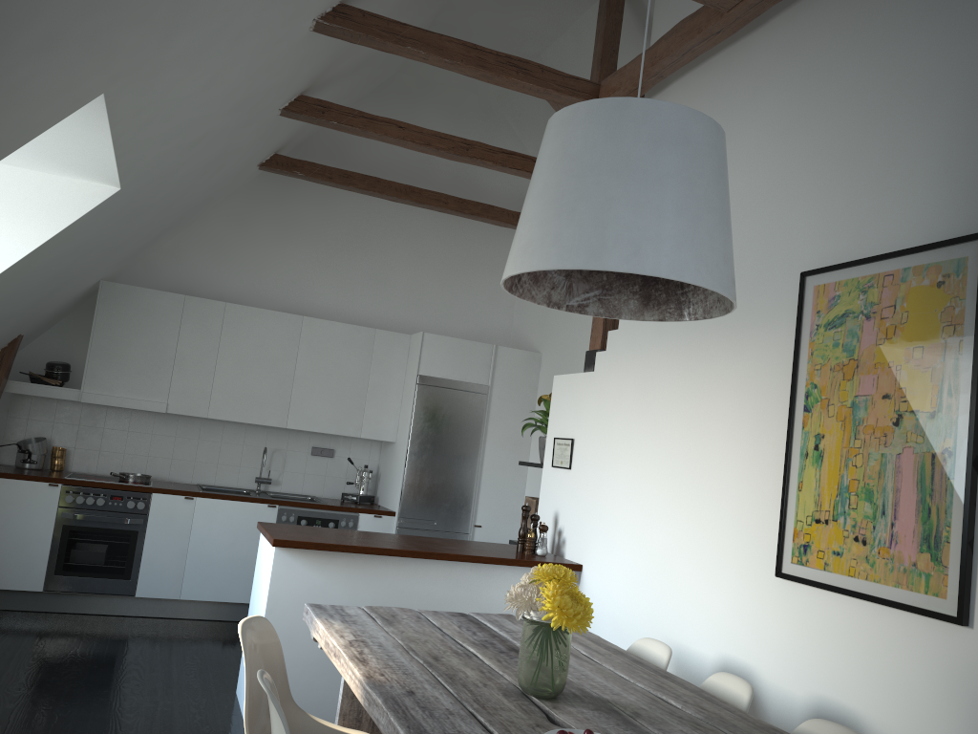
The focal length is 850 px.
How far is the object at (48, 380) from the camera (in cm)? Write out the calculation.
Edge pixels: (28, 376), (63, 385)
Physical size: about 26.9 cm
Size in the image = sqrt((63 - 28)^2 + (385 - 376)^2) = 36 px
Distance = focal length * physical size / size in the image = 850 * 26.9 / 36 = 635.1 cm
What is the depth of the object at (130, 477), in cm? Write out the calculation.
Edge pixels: (110, 474), (151, 478)
Physical size: about 31.3 cm
Size in the image = sqrt((151 - 110)^2 + (478 - 474)^2) = 41 px
Distance = focal length * physical size / size in the image = 850 * 31.3 / 41 = 648.9 cm
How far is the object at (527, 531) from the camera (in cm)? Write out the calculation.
Edge pixels: (527, 503), (521, 554)
Physical size: about 29.6 cm
Size in the image = sqrt((527 - 521)^2 + (554 - 503)^2) = 51 px
Distance = focal length * physical size / size in the image = 850 * 29.6 / 51 = 493.3 cm
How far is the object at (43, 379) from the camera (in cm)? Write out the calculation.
Edge pixels: (27, 374), (63, 385)
Physical size: about 27.9 cm
Size in the image = sqrt((63 - 27)^2 + (385 - 374)^2) = 38 px
Distance = focal length * physical size / size in the image = 850 * 27.9 / 38 = 624.1 cm
